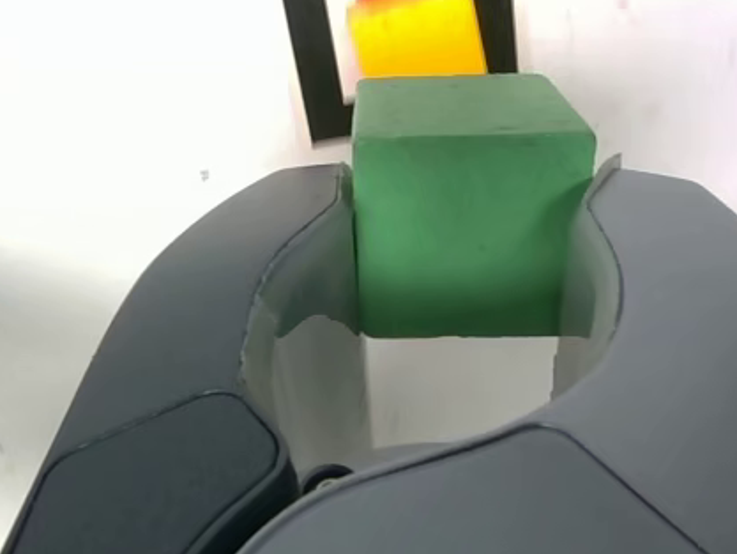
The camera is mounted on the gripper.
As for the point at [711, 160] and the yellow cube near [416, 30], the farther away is the point at [711, 160].
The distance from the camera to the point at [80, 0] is 279mm.
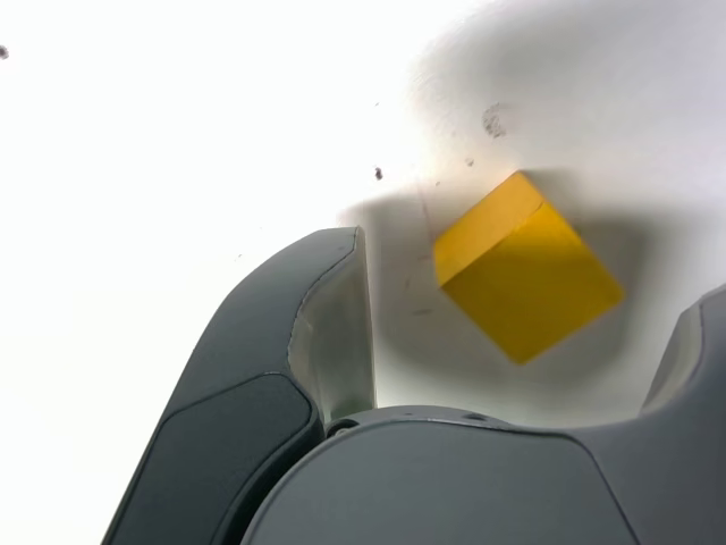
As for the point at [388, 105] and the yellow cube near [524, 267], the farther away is the point at [388, 105].
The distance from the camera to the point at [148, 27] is 149mm.
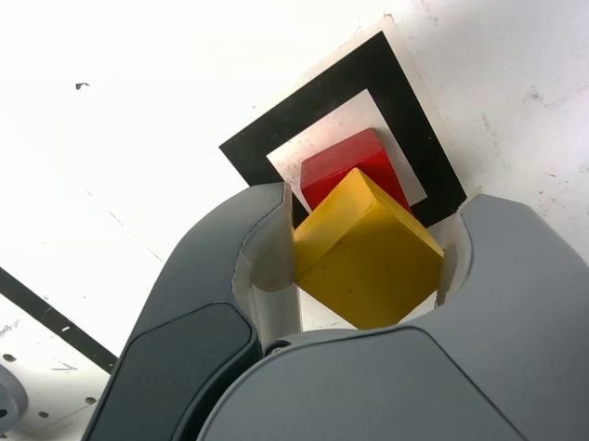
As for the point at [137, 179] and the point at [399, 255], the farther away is the point at [137, 179].
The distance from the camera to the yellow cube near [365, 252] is 111mm.
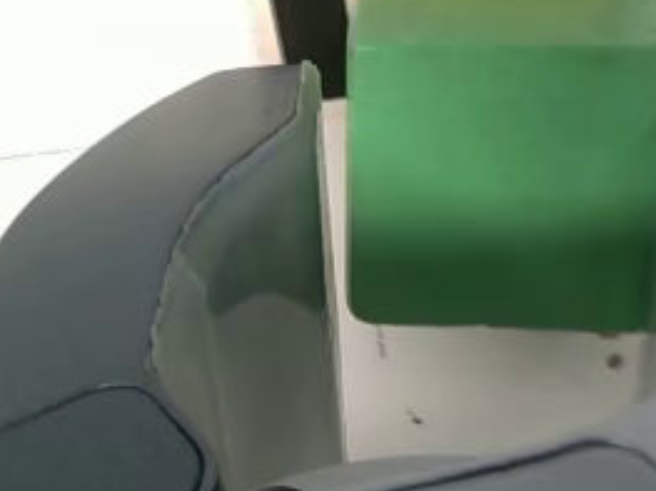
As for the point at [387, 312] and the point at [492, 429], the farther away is the point at [492, 429].
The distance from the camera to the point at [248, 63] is 238mm.
